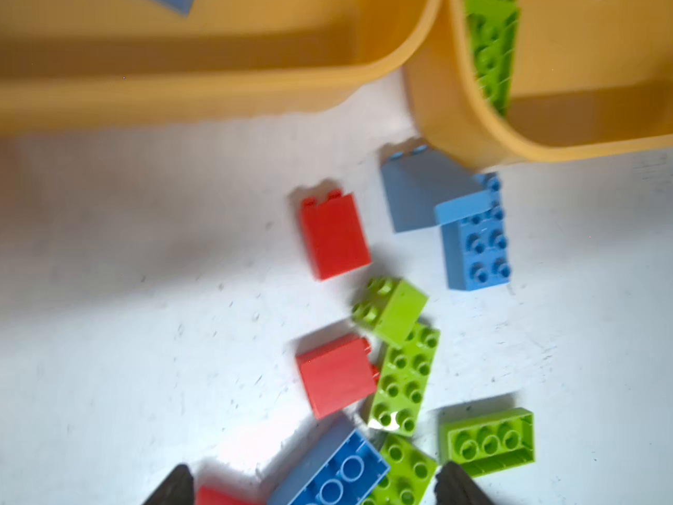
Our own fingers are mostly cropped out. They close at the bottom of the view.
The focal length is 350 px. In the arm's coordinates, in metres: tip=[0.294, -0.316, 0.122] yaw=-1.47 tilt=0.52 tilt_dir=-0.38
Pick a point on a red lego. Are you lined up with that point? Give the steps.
Red lego: pixel (331, 222)
Where the gripper would land: (259, 371)
Offset right in the image ≈ 0.037 m
Offset up in the image ≈ 0.078 m
Image right, in the arm's axes = (cos(yaw), sin(yaw)) = (cos(-1.47), sin(-1.47)) = (0.101, -0.995)
Image up, in the arm's axes = (-sin(yaw), cos(yaw)) = (0.995, 0.101)
Move = offset right · image right + offset up · image up = 0.037 · (0.101, -0.995) + 0.078 · (0.995, 0.101) = (0.081, -0.029) m
Target = tip + move = (0.294, -0.316) + (0.081, -0.029) = (0.375, -0.345) m
Length of the move = √(0.081² + (-0.029)²) = 0.086 m
Lined up (within 0.02 m)? 0.086 ≥ 0.02, so no
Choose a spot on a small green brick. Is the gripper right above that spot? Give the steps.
Small green brick: pixel (386, 313)
Where the gripper would land: (259, 371)
Offset right in the image ≈ 0.063 m
Offset up in the image ≈ 0.032 m
Image right, in the arm's axes = (cos(yaw), sin(yaw)) = (cos(-1.47), sin(-1.47)) = (0.101, -0.995)
Image up, in the arm's axes = (-sin(yaw), cos(yaw)) = (0.995, 0.101)
Move = offset right · image right + offset up · image up = 0.063 · (0.101, -0.995) + 0.032 · (0.995, 0.101) = (0.038, -0.059) m
Target = tip + move = (0.294, -0.316) + (0.038, -0.059) = (0.332, -0.375) m
Length of the move = √(0.038² + (-0.059)²) = 0.070 m
Lined up (within 0.02 m)? 0.070 ≥ 0.02, so no
